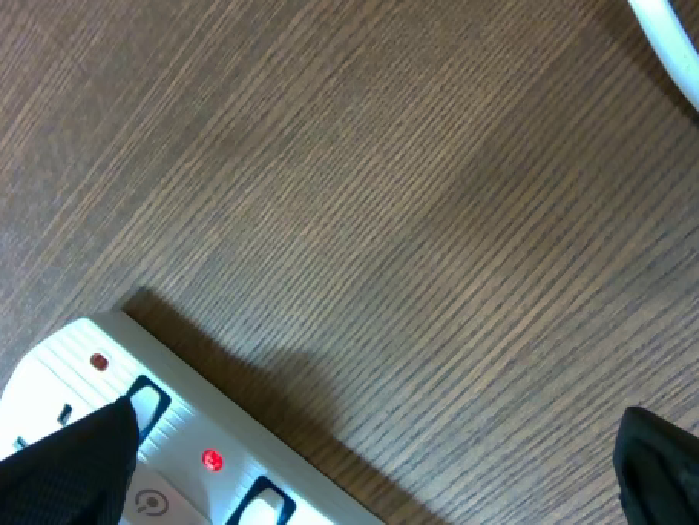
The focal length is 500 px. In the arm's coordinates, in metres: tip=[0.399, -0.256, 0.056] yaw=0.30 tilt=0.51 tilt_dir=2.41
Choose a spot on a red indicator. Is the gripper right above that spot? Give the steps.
Red indicator: at (213, 461)
Spot straight below the gripper: (433, 359)
Offset right in the picture ≈ -0.067 m
Offset up in the picture ≈ -0.034 m
Picture right, in the arm's axes = (cos(yaw), sin(yaw)) = (cos(0.30), sin(0.30)) = (0.955, 0.296)
Picture up, in the arm's axes = (-sin(yaw), cos(yaw)) = (-0.296, 0.955)
Move = offset right × picture right + offset up × picture up = -0.067 × (0.955, 0.296) + (-0.034) × (-0.296, 0.955) = (-0.054, -0.052) m
Target = tip + move = (0.399, -0.256) + (-0.054, -0.052) = (0.345, -0.308) m
Distance to move = √((-0.054)² + (-0.052)²) = 0.075 m
Lined up (within 0.02 m)? 0.075 ≥ 0.02, so no
